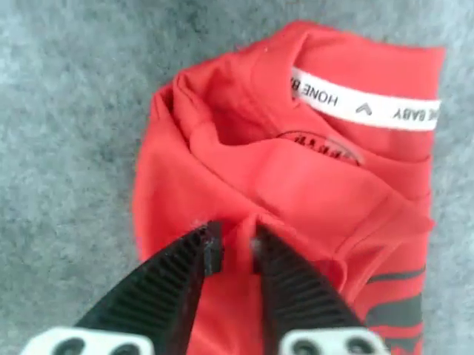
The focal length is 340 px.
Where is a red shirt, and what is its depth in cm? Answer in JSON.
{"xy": [324, 163], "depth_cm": 13.3}
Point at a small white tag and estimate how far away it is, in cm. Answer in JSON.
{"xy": [374, 110], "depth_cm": 13.4}
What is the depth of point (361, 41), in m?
0.130
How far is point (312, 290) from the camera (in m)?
0.094
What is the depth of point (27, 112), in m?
0.144
